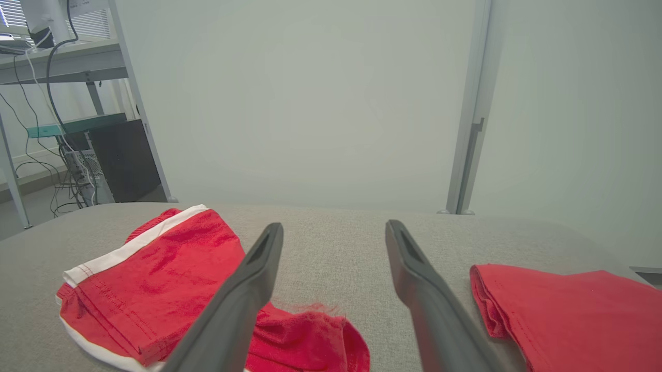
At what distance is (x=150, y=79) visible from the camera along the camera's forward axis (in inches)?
30.72

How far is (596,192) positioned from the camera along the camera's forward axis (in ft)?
2.20

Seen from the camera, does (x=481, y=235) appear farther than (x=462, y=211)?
No

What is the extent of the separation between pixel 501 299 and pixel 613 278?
0.14m

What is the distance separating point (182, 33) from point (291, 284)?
0.80 meters

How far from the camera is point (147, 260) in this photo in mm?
285

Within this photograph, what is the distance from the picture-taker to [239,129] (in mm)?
796

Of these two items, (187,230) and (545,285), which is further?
(187,230)

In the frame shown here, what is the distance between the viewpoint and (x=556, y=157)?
0.66 metres

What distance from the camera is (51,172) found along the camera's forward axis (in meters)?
1.73

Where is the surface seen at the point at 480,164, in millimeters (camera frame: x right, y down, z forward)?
(419, -121, 706)

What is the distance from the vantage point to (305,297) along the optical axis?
0.903ft

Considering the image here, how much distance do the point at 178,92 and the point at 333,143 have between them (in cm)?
50.9

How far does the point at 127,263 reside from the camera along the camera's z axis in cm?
27.6

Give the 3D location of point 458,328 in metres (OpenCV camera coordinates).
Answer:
(0.031, 0.029, 0.061)

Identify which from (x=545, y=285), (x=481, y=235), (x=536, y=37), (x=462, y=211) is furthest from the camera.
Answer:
(x=462, y=211)

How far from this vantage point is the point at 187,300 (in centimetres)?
24.7

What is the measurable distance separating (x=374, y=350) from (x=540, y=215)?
2.533 ft

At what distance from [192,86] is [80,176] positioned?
3.559ft

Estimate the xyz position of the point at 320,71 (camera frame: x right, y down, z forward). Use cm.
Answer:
(-2.8, -36.8, 68.1)

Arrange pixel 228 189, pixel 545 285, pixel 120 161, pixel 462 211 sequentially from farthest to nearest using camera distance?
pixel 120 161 → pixel 228 189 → pixel 462 211 → pixel 545 285

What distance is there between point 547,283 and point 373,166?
1.849ft

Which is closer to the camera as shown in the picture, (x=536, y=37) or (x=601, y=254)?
(x=601, y=254)
